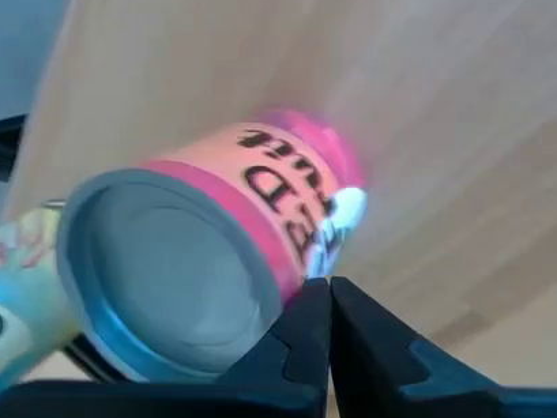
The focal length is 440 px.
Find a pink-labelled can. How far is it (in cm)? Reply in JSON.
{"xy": [200, 230], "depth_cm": 11.5}
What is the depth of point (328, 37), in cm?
15.0
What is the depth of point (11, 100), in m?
1.468
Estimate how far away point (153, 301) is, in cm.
13.2
